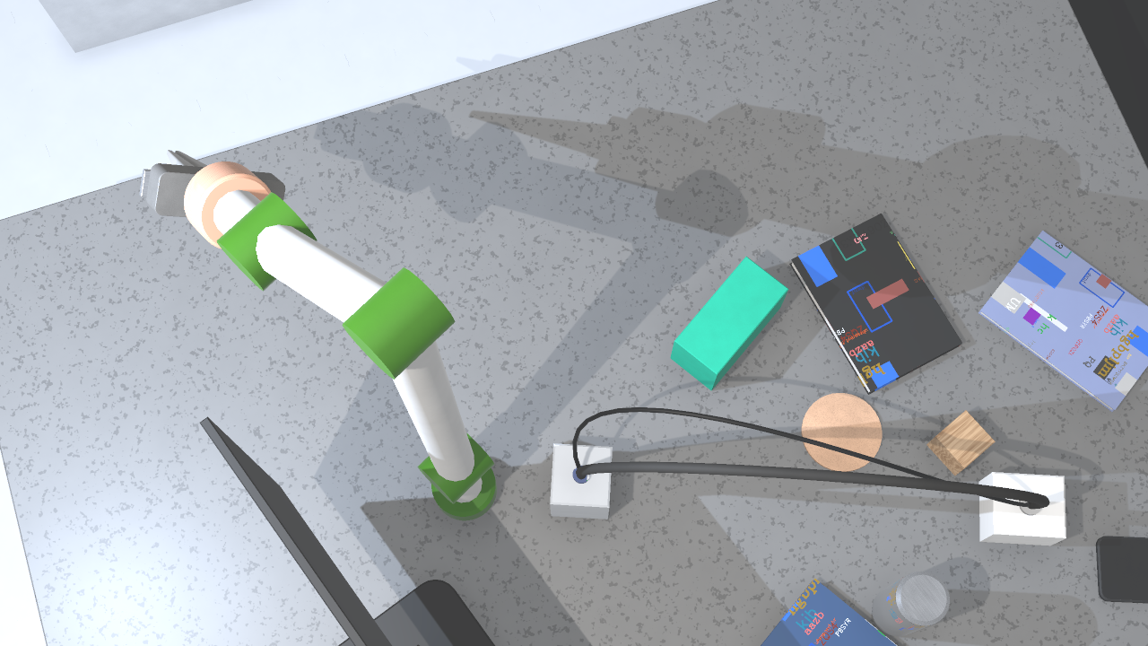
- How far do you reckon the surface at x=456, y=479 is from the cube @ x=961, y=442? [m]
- 0.55 metres
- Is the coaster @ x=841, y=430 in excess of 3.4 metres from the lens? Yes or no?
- no
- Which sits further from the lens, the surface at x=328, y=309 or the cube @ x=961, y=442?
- the cube @ x=961, y=442
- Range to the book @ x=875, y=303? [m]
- 1.70 metres
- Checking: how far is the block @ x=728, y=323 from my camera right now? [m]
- 1.64 metres
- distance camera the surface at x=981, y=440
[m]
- 1.63 metres
